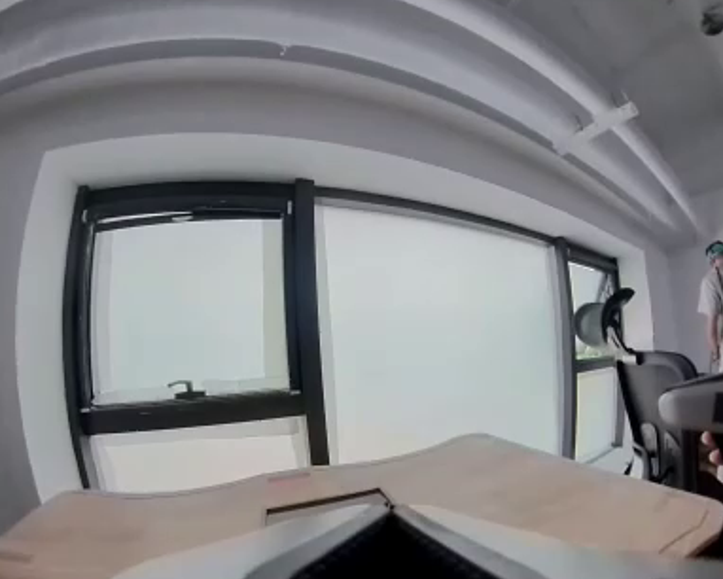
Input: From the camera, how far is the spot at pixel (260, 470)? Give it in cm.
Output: About 94.9 cm.
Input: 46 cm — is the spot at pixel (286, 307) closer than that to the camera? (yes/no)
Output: No.
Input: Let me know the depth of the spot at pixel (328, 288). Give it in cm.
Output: About 124.2 cm.
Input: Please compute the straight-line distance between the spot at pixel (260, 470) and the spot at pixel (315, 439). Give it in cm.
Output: About 26.8 cm.
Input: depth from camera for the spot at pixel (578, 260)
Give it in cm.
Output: About 186.1 cm.
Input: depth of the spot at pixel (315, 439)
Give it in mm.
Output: About 973 mm.
